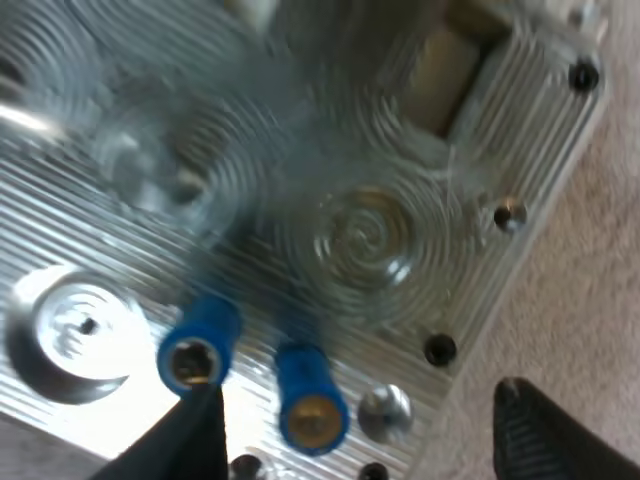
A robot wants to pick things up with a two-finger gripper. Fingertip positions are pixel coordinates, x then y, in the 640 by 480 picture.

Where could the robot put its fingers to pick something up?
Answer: [[293, 451], [318, 312]]

